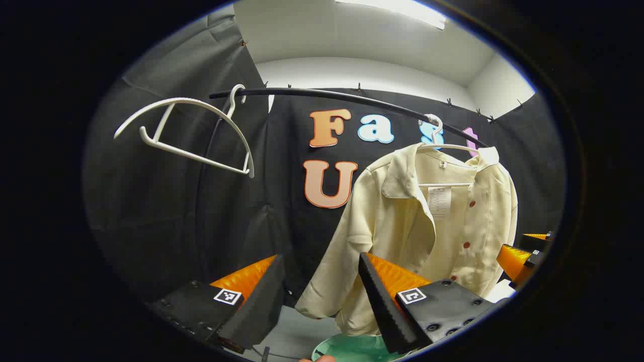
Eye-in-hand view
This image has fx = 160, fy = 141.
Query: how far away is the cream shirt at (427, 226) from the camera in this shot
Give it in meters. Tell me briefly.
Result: 0.223 m.
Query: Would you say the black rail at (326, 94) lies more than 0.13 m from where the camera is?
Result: Yes
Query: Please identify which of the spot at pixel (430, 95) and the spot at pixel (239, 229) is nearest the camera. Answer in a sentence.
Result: The spot at pixel (239, 229) is closest.
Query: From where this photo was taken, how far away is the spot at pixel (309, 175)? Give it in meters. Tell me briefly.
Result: Maybe 0.957 m.
